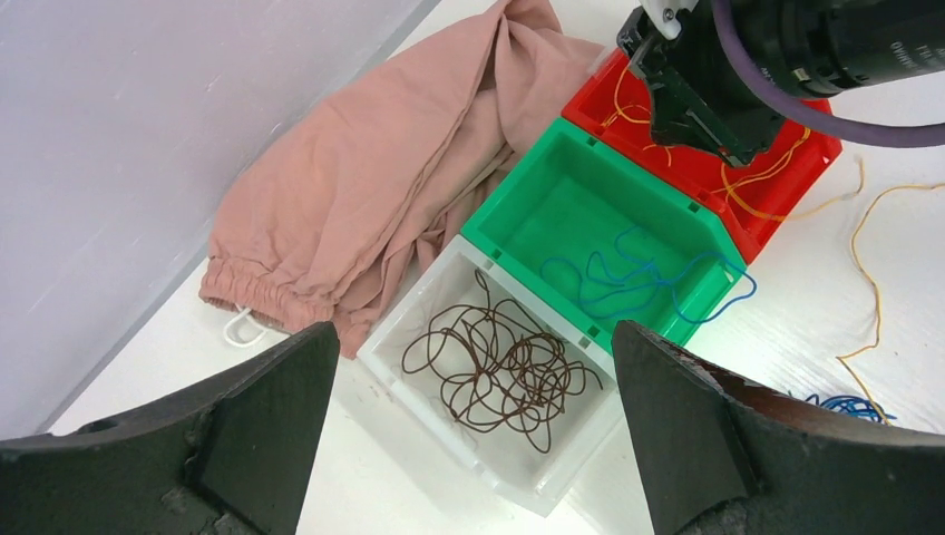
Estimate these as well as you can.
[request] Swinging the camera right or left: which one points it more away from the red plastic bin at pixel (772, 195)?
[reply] left
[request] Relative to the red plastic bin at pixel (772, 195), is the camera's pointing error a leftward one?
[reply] yes
